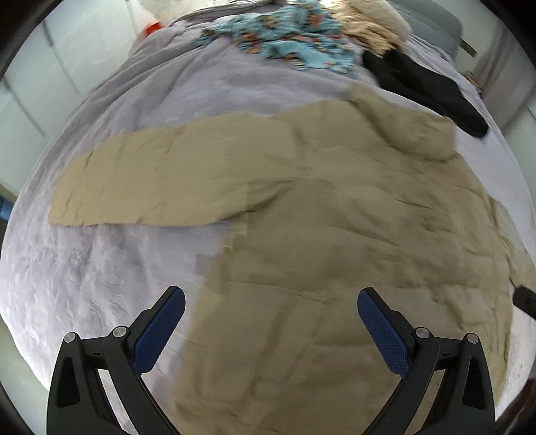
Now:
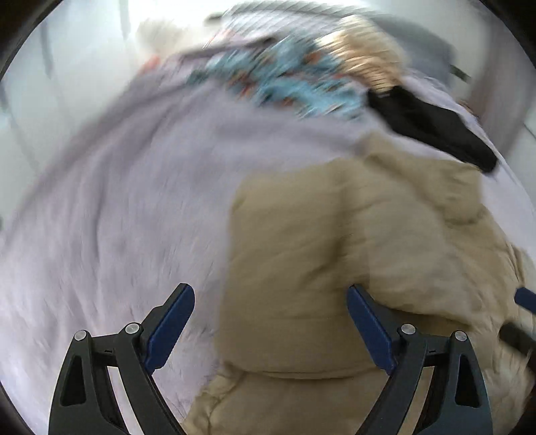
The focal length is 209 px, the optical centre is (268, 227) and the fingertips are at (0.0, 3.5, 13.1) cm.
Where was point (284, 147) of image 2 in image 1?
[285, 93]
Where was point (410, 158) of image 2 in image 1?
[387, 104]
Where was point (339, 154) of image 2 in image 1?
[326, 98]
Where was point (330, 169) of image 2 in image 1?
[316, 108]
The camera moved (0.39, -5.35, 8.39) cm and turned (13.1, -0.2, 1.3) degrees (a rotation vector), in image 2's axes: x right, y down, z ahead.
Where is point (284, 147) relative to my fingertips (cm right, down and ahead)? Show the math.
Same point in image 1: (285, 93)
Lens distortion: too large to triangulate
Estimated depth ≈ 29.8 cm
Right of the camera ≈ 2.4 cm
Down from the camera ≈ -12.0 cm
Offset = (right, down, depth) − fingertips = (2.4, -12.0, 29.8) − (0.0, 3.5, 13.1) = (2.4, -15.5, 16.7) cm
Is that point where the fingertips would close? no
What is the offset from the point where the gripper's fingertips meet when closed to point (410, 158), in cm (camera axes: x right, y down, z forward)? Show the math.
Same point in image 1: (387, 104)
Lens distortion: significant, but it mostly cancels in the depth
With the camera's turn undone = (387, 104) rotated by (-13.1, 0.2, -1.3) degrees = (374, 159)
Disparity in x = 374 − 410 = -36 px
Pixels from centre = 374 − 268 = 106 px
Depth = (focal length × move right − pixels from centre × move ahead) / disparity = (209 × 0.39 − 106 × 8.39) / (-36) = (81.51 − 889.34) / (-36) = -807.83 / (-36) = 22.4 cm
Right of the camera ≈ 19.2 cm
Down from the camera ≈ -9.4 cm
Offset = (right, down, depth) − fingertips = (19.2, -9.4, 22.4) − (0.0, 3.5, 13.1) = (19.2, -12.9, 9.3) cm
Is that point where the fingertips would close? no
